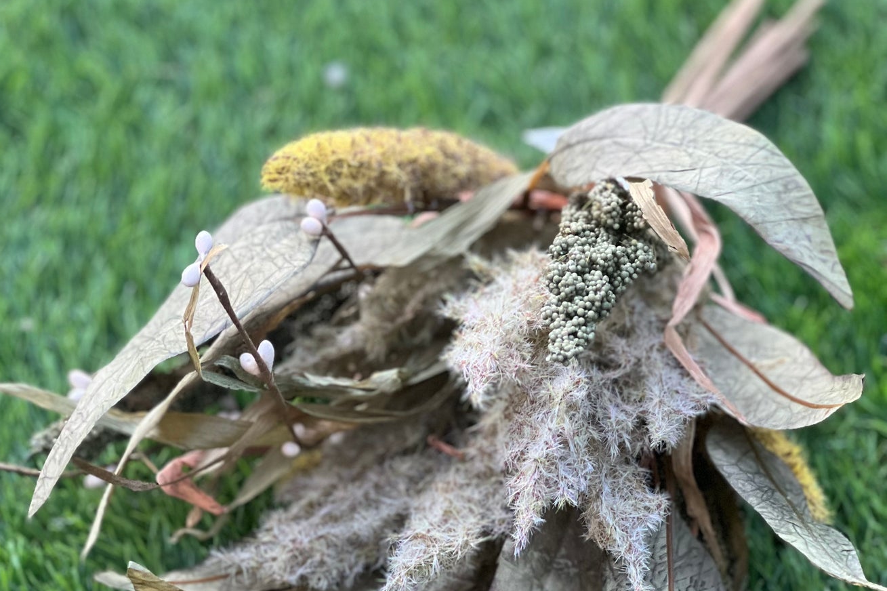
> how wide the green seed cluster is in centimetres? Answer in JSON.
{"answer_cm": 3.5}
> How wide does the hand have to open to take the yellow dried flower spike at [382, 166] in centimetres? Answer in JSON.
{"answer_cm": 2.9}
